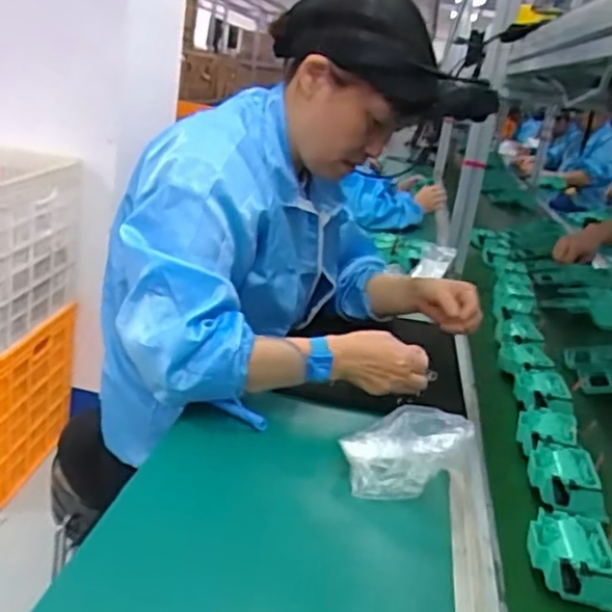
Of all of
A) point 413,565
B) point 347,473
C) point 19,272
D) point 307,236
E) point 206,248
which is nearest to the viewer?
point 413,565

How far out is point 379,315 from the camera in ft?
3.496

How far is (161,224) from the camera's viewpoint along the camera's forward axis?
2.616 ft

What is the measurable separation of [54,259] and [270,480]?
123.7 cm

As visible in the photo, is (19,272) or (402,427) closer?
(402,427)

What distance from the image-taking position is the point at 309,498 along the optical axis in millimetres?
703

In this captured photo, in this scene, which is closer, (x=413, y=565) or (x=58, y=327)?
(x=413, y=565)

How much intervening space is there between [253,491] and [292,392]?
17.8 centimetres

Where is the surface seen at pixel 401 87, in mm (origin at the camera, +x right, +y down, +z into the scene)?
(117, -266, 848)

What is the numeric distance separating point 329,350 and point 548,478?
0.875 feet

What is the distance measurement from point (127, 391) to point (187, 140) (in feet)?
1.084

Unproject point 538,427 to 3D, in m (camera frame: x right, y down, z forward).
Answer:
(0.272, 0.142, 0.820)

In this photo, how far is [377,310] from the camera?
41.77 inches

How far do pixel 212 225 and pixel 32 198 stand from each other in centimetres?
97.0

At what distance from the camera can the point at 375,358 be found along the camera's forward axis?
32.29 inches

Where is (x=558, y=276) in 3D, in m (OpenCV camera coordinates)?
(0.613, -0.071, 1.690)

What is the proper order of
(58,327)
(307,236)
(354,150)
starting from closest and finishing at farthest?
(354,150) → (307,236) → (58,327)

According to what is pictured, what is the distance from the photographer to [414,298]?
1005mm

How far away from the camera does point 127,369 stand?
0.911 metres

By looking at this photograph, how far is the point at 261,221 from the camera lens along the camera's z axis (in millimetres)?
822

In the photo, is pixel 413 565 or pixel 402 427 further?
pixel 402 427

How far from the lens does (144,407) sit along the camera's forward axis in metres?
0.908

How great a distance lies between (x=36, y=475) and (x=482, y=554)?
1.549m
